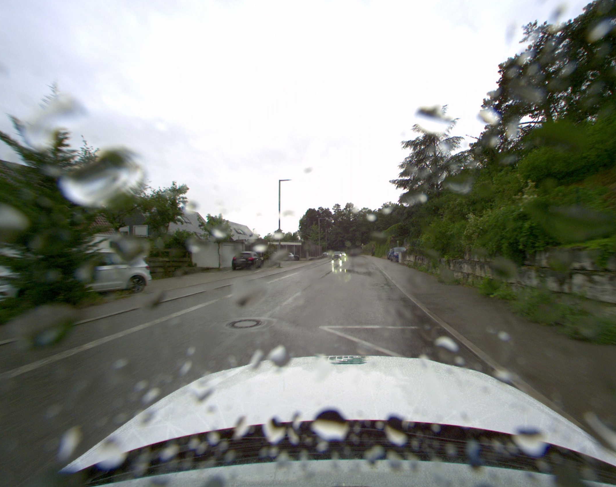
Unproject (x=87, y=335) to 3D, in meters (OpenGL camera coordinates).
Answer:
(-4.00, -1.68, -5.61)

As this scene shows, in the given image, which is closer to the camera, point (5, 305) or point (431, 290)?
point (5, 305)

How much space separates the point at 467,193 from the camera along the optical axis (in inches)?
688

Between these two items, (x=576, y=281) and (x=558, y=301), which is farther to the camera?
(x=558, y=301)

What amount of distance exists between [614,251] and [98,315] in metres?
10.7

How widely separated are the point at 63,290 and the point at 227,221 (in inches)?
681

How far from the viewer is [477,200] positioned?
17012 mm

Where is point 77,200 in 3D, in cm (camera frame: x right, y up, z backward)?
(-593, 109, -807)

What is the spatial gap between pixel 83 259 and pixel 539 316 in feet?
35.5

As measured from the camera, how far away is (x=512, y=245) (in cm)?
702

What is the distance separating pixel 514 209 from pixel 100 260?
1161 centimetres

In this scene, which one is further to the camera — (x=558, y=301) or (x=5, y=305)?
(x=5, y=305)

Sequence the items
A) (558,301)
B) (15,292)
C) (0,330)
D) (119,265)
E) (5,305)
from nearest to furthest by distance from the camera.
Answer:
(558,301) < (0,330) < (5,305) < (15,292) < (119,265)

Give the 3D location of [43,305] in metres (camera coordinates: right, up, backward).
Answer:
(-6.27, -1.48, -7.47)

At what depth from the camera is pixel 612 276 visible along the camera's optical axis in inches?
164

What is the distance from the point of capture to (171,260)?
2322 centimetres

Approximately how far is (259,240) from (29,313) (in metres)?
28.3

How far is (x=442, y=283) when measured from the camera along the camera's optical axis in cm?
1120

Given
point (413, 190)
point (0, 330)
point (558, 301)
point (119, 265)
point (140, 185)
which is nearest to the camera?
point (558, 301)

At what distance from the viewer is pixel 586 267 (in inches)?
192

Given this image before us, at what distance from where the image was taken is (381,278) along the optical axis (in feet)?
49.9

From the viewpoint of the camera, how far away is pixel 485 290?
26.0ft

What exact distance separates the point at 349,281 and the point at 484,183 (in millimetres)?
11713
